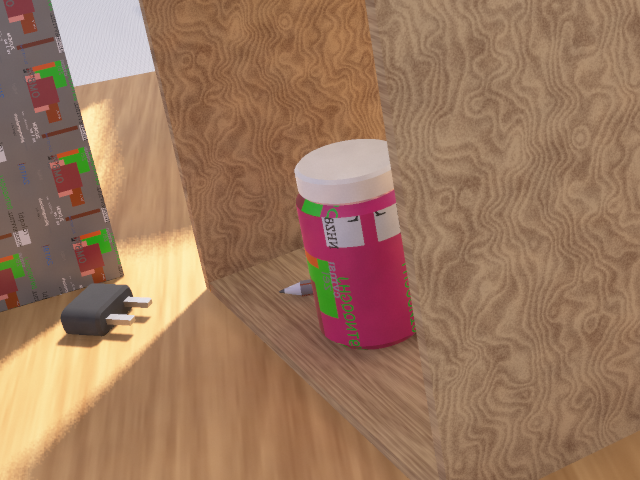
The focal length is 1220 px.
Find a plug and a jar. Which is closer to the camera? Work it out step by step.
Plug: at (101, 309), depth: about 76.3 cm
Jar: at (354, 244), depth: about 65.0 cm
Compare the depths: 65.0 < 76.3
Closer to the camera: jar
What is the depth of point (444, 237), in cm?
49.8
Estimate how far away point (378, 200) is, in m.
0.646
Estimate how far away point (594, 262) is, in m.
0.540
